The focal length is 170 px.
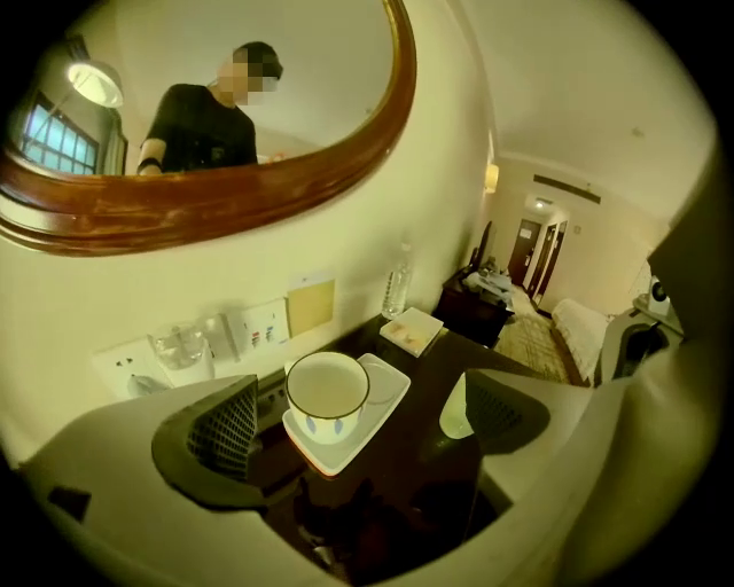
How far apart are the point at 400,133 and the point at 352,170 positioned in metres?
0.178

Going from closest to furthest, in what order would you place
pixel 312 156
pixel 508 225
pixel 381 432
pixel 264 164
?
pixel 264 164 < pixel 312 156 < pixel 381 432 < pixel 508 225

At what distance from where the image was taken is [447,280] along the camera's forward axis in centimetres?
124.4

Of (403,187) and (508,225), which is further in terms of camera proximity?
(508,225)

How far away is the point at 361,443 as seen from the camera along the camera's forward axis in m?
0.165

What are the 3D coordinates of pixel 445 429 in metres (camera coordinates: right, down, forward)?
(0.132, 0.216, 0.212)

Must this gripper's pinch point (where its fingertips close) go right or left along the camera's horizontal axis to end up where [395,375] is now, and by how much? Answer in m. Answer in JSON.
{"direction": "right", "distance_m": 0.049}

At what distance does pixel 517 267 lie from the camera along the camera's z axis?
10.200 feet

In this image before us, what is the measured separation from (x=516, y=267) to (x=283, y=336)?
15.331ft

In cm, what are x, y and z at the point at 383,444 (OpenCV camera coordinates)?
(3.3, 21.6, 19.6)

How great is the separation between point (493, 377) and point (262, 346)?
0.288 meters

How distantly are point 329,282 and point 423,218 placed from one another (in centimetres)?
41.2

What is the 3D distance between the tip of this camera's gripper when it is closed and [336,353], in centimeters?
7.1

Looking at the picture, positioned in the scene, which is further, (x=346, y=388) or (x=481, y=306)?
(x=481, y=306)

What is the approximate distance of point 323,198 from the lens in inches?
8.62

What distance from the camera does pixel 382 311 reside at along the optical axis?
1.660 feet

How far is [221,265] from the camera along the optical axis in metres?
0.172

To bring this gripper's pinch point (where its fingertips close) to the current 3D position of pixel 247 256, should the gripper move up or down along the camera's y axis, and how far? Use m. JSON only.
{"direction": "up", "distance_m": 0.097}

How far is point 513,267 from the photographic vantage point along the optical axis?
10.408 ft

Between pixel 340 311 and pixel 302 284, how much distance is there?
0.405ft

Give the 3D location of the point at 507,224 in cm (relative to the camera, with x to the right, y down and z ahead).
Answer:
(290.1, -132.6, 270.1)

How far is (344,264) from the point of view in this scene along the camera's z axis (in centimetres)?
33.2

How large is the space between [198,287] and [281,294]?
0.114 m

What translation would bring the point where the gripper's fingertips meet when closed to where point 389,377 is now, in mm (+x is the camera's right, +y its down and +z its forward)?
(39, 87, 151)

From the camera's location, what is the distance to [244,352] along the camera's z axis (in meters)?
0.225

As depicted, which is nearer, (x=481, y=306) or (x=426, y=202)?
(x=426, y=202)

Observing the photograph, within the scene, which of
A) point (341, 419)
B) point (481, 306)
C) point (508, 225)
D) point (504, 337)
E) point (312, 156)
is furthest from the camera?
point (508, 225)
